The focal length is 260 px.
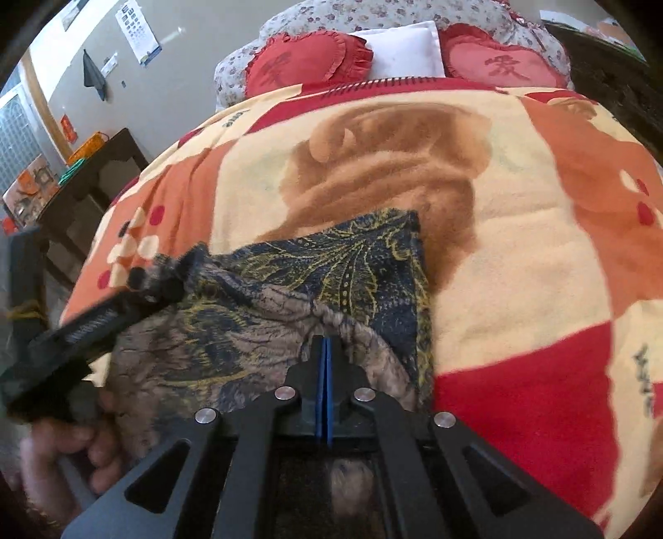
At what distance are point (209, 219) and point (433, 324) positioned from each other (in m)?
0.195

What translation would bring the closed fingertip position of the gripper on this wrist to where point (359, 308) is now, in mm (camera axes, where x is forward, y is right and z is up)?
(-14, 11, 23)

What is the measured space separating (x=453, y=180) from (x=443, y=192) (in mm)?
12

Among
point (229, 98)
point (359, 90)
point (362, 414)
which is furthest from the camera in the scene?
point (229, 98)

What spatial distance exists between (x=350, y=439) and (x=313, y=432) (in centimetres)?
1.1

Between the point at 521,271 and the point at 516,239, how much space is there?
19 mm

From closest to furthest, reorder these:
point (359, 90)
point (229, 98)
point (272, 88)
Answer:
point (359, 90)
point (272, 88)
point (229, 98)

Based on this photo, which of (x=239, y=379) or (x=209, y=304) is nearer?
(x=239, y=379)

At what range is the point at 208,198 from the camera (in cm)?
21.3

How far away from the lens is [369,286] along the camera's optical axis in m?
0.119

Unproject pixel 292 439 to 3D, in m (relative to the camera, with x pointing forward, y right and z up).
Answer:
(0.062, -0.012, -0.046)

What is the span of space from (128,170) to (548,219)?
220.1 cm

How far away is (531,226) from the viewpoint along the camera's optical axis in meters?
0.109

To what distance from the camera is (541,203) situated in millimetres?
111

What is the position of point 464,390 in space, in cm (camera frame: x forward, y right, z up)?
(8.6, 5.3, -4.5)

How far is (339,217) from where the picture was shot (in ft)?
0.510

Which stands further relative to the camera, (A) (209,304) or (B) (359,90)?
(B) (359,90)

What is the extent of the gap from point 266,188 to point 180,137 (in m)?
1.543

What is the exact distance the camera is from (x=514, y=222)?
0.370 ft

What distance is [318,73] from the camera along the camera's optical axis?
461mm

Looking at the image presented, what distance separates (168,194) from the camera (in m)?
0.244

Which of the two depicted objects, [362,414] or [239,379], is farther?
[239,379]

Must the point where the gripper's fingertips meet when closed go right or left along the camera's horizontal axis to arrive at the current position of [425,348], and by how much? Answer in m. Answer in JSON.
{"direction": "right", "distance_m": 0.037}

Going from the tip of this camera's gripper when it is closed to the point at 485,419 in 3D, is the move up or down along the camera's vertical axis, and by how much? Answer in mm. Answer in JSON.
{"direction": "down", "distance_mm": 20}

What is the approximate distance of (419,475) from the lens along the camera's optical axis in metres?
0.043

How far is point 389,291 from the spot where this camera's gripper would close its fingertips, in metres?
0.042

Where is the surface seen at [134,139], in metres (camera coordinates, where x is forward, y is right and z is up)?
(1.164, -1.366, 0.959)
